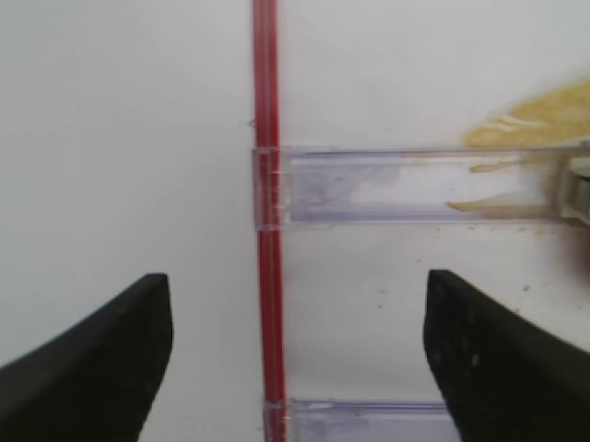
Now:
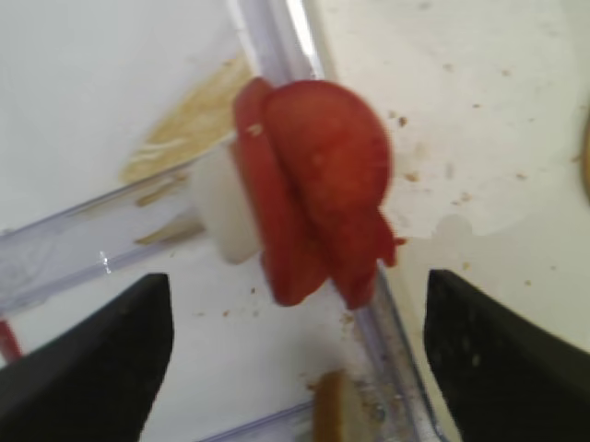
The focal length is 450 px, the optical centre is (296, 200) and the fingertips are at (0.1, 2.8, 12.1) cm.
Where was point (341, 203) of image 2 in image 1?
out of view
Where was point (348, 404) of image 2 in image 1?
out of view
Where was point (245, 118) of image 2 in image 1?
out of view
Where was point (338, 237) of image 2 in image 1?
out of view
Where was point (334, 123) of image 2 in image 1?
out of view
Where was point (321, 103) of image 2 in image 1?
out of view
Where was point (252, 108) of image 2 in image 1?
out of view
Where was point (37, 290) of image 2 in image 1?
[328, 215]
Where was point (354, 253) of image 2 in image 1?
out of view
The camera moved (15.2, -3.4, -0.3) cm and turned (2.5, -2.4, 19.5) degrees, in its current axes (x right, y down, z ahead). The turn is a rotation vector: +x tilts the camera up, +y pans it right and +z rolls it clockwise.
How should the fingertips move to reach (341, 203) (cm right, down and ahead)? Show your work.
In image 1: out of view, so can't triangulate
Estimated depth ≈ 15.9 cm
Right of the camera = (x − centre x) × depth ÷ focal length = (341 − 296) × 15.9 ÷ 450 = 1.6 cm
Down from the camera = (y − centre y) × depth ÷ focal length = (203 − 200) × 15.9 ÷ 450 = 0.1 cm
Offset = (right, down, depth) − fingertips = (1.6, 0.1, 15.9) − (0.1, 2.8, 12.1) = (1.5, -2.7, 3.8) cm
If I closed now, would that point be between the fingertips? no
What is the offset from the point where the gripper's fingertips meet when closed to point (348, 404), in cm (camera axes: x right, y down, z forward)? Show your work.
In image 1: out of view, so can't triangulate
Estimated depth ≈ 18.4 cm
Right of the camera = (x − centre x) × depth ÷ focal length = (348 − 296) × 18.4 ÷ 450 = 2.1 cm
Down from the camera = (y − centre y) × depth ÷ focal length = (404 − 200) × 18.4 ÷ 450 = 8.3 cm
Offset = (right, down, depth) − fingertips = (2.1, 8.3, 18.4) − (0.1, 2.8, 12.1) = (2.0, 5.5, 6.3) cm
If I closed now, would that point be between the fingertips? no
